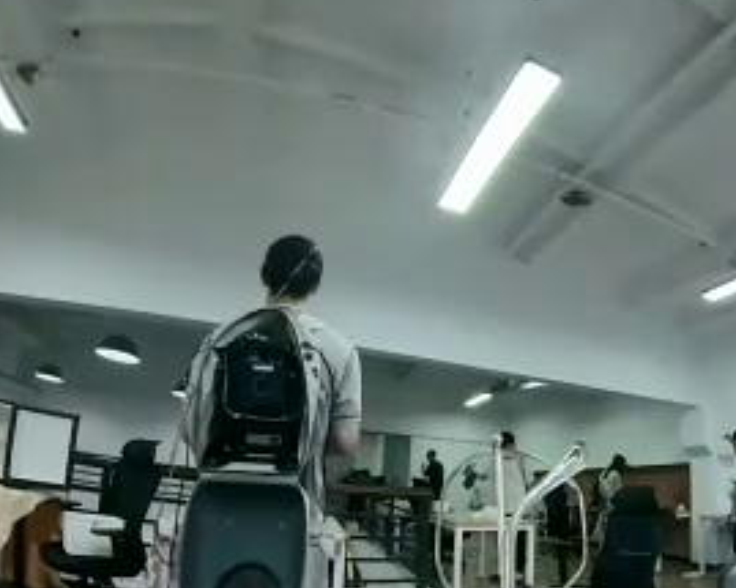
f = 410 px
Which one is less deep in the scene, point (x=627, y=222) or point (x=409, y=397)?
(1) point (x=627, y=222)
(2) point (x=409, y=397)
1
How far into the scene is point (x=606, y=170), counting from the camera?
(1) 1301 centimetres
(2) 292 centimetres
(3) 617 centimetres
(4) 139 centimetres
2
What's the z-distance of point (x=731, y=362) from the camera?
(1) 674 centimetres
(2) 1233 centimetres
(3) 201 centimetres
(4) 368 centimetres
4
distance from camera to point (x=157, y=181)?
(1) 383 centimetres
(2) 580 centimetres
1
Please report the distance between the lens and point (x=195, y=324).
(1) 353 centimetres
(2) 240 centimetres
1
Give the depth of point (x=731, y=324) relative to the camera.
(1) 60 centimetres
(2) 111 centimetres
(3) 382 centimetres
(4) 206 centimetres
3
